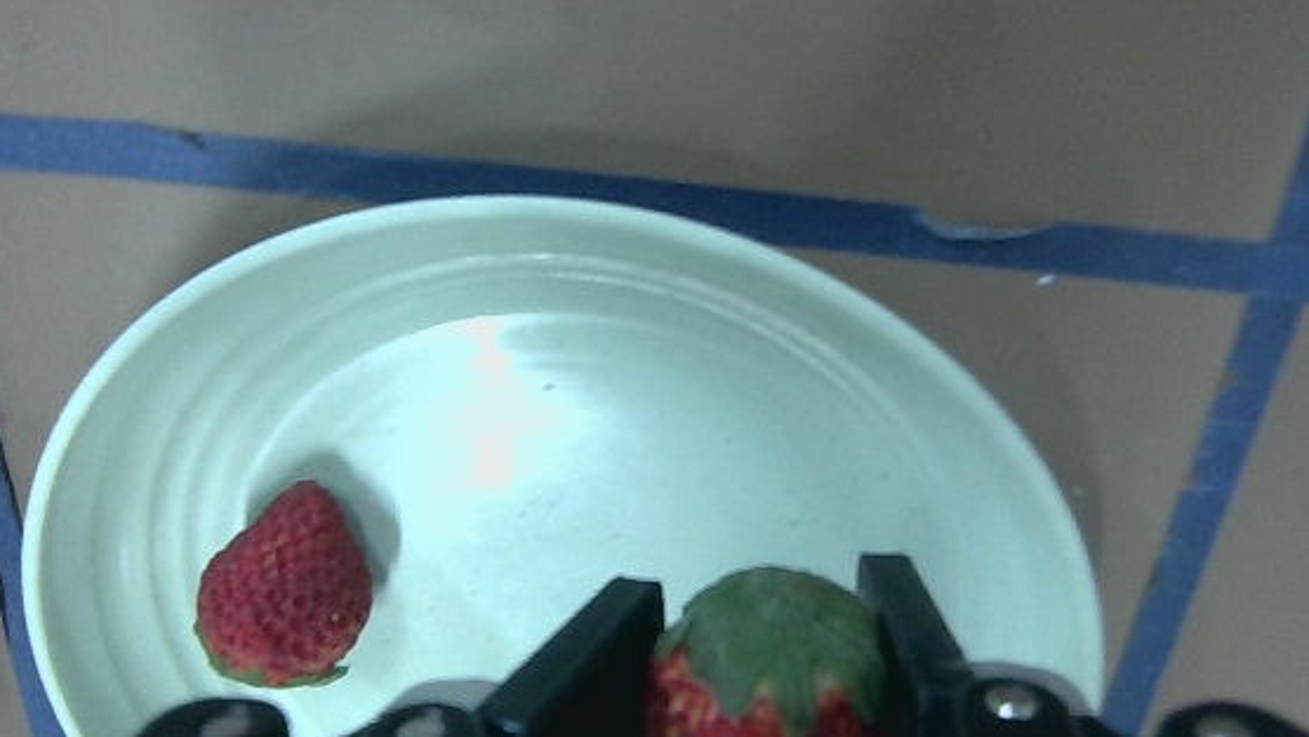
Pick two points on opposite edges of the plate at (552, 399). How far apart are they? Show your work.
Physical span ≈ 16.5 cm
Opposite edges: (30, 501), (1016, 429)
Span in pixels = √((1016 − 30)² + (501 − 429)²) = 989 px
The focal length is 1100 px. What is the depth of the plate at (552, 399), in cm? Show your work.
Depth = focal length × physical span / span in pixels = 1100 × 16.5 / 989 = 18.4 cm
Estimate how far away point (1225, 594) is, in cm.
21.8
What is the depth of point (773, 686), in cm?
12.2
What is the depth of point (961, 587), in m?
0.204
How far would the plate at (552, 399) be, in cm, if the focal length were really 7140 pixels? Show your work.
Depth = focal length × physical span / span in pixels = 7140 × 16.5 / 989 = 119.1 cm
